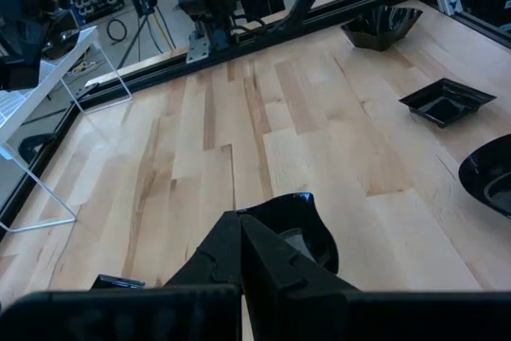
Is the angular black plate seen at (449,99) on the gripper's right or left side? right
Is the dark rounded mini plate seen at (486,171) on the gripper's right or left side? right
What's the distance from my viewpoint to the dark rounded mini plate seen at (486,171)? 25.3 centimetres
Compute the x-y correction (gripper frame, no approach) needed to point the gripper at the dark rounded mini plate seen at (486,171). 21.7 centimetres to the right, 3.0 centimetres down
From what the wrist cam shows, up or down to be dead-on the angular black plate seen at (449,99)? up
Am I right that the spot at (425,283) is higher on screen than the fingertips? no
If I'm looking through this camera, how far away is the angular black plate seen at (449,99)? 35.0 centimetres
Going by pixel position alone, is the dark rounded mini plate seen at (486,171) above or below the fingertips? above
